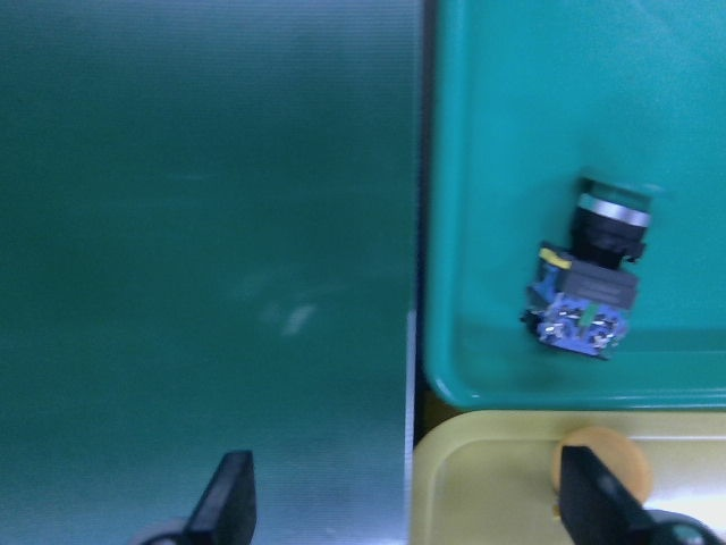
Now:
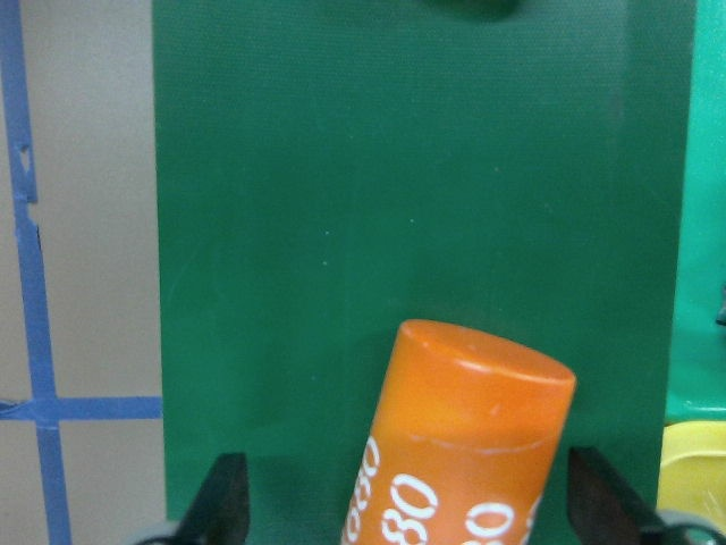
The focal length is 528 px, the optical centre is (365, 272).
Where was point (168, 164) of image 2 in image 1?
out of view
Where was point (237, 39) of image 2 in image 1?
out of view
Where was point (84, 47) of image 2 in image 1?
out of view
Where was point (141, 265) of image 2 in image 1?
out of view
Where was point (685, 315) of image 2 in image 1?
[488, 313]
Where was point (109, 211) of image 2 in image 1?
out of view
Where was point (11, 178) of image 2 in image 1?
out of view
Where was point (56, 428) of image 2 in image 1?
out of view
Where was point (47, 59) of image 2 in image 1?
out of view
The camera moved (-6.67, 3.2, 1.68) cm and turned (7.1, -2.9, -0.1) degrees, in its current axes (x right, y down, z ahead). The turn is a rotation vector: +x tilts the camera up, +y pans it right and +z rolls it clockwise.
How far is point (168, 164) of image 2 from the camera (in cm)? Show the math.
Same point in image 1: out of view, so can't triangulate
Estimated depth ≈ 14.6 cm
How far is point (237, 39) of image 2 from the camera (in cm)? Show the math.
Same point in image 1: out of view, so can't triangulate
Estimated depth ≈ 14.3 cm
